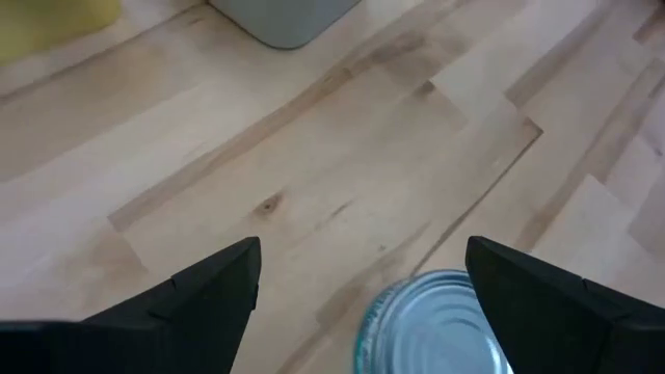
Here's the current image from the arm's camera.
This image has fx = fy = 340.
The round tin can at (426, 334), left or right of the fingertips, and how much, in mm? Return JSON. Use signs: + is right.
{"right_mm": 30}
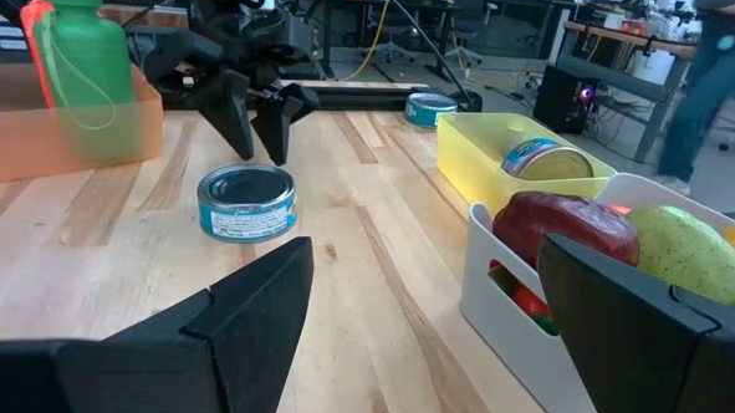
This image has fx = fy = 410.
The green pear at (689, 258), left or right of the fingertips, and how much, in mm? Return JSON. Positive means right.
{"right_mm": 154}
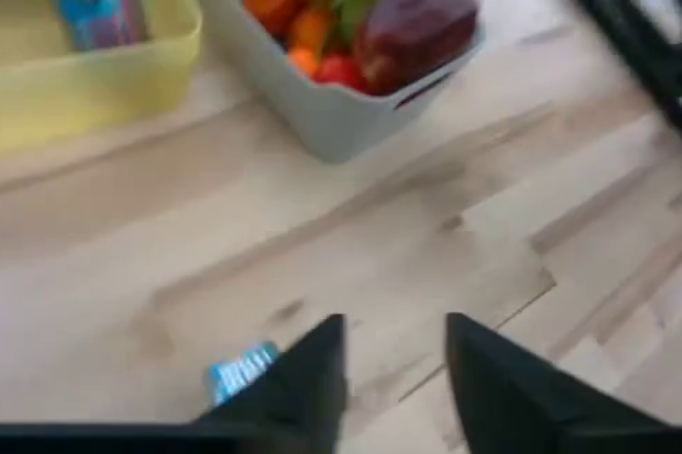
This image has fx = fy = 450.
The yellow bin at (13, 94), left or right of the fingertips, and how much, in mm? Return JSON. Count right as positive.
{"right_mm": -189}
